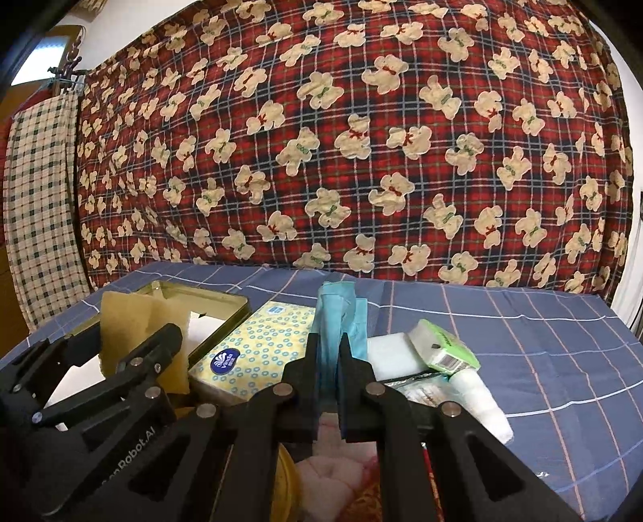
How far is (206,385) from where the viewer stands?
15.3 cm

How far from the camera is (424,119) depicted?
31.2cm

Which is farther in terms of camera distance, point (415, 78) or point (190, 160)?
point (190, 160)

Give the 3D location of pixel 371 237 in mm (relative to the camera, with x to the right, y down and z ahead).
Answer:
(81, -69, 420)

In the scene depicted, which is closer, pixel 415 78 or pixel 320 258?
pixel 415 78

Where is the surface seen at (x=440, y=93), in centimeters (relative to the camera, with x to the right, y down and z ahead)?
(18.8, -29.6, 28.5)

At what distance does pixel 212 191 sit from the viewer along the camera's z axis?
0.440 m

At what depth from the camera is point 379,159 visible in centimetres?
35.6

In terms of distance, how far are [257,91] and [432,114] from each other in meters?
0.300

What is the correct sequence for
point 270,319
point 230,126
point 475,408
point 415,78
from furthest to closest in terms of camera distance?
1. point 230,126
2. point 415,78
3. point 270,319
4. point 475,408

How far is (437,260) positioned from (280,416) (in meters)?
0.415

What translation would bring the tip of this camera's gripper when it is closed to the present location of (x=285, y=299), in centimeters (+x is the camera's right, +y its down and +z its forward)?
(-6.1, -0.1, 25.0)

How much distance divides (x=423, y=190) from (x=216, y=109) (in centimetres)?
41.0

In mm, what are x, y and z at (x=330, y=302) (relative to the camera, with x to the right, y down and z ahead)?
(3, 12, 115)

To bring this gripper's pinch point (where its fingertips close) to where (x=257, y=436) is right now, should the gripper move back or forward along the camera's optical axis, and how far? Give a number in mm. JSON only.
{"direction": "back", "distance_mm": 73}

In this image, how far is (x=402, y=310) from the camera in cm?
33.9

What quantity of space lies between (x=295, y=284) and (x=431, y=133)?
343mm

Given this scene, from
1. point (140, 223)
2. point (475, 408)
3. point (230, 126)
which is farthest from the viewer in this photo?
point (140, 223)

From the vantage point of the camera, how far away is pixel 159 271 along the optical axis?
1.674ft

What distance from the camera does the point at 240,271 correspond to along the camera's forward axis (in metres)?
0.480

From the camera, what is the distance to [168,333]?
11.9 cm

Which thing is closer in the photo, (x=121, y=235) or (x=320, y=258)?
(x=320, y=258)

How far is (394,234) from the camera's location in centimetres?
41.2

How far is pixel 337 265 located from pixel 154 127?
0.546 metres

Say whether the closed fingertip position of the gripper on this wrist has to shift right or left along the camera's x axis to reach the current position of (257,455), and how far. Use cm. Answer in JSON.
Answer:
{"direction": "left", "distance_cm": 1.8}

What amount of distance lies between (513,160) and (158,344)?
521 millimetres

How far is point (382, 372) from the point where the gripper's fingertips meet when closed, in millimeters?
98
